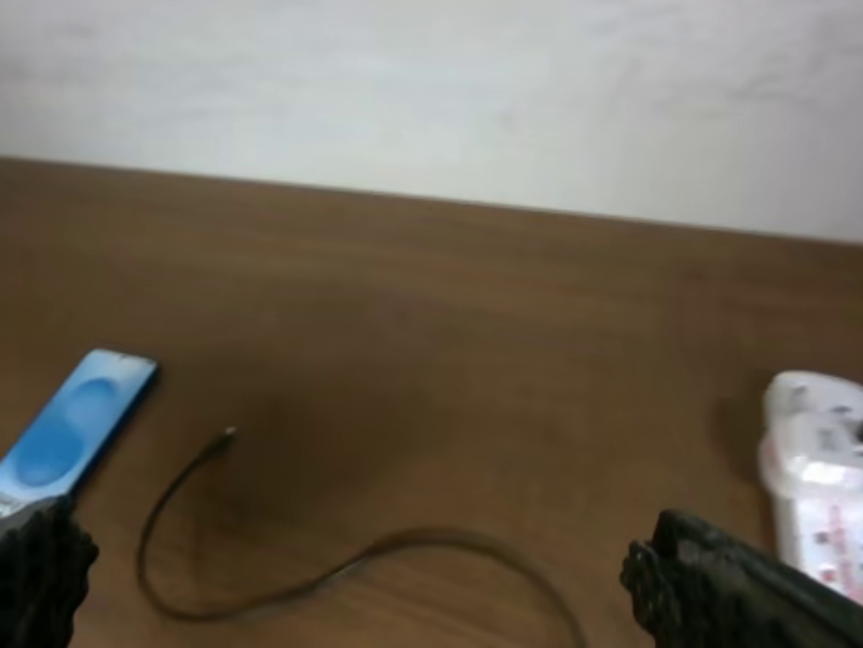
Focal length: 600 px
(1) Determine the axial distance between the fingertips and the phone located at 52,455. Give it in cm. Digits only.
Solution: 29.6
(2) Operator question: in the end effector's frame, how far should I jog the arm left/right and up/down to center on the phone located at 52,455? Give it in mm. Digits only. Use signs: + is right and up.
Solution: -244, -216
